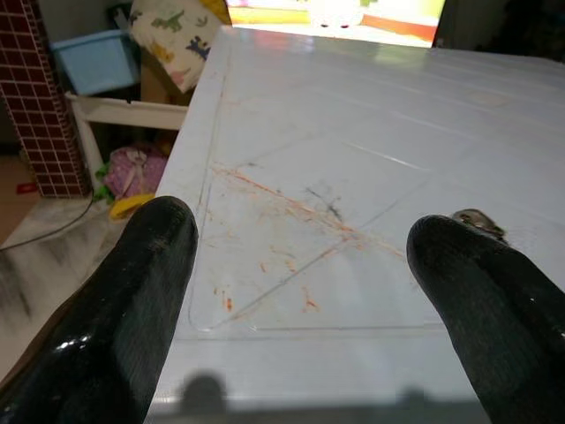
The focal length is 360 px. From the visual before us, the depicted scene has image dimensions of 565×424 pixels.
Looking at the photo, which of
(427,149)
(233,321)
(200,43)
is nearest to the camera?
(233,321)

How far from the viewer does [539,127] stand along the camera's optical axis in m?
0.426

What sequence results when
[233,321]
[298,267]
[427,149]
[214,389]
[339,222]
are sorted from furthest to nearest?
[427,149] > [339,222] > [298,267] > [233,321] > [214,389]

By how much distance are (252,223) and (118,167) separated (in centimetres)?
131.8

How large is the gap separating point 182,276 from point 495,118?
467mm

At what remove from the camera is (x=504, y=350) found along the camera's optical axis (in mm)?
68

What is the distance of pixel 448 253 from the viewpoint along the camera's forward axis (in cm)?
8.7

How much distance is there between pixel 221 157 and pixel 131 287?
23.1 centimetres

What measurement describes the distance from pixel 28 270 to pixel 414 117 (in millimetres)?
1220

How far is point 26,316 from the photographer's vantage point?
97.8cm

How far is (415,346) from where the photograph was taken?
0.543 feet

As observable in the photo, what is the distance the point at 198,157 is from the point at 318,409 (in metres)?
0.204

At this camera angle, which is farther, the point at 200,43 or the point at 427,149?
the point at 200,43

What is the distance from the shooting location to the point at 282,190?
0.259 m

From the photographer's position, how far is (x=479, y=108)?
0.464 metres

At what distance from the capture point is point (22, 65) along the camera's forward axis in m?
1.100

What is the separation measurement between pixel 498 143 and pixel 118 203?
1300 mm

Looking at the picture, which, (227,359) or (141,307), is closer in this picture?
(141,307)

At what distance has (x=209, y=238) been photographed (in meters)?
0.210

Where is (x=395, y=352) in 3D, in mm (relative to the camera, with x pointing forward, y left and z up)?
(163, -50, -64)

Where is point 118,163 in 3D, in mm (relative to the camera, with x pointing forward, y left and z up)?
(1371, 652, 190)

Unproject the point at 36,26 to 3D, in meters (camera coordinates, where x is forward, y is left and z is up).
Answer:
(1.045, 0.742, 0.554)

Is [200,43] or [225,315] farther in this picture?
[200,43]
